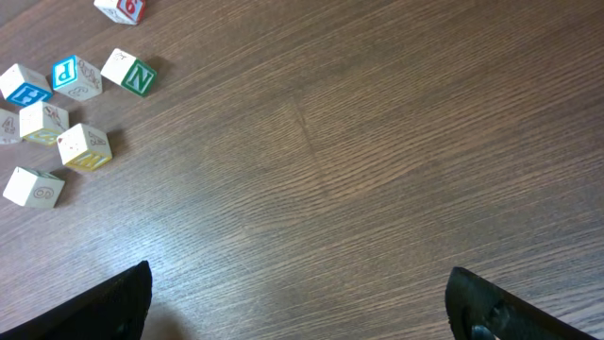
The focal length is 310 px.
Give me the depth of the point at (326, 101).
10.2 inches, roughly.

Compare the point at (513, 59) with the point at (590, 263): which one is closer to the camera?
the point at (590, 263)

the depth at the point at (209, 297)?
Roughly 9.8 inches from the viewpoint.

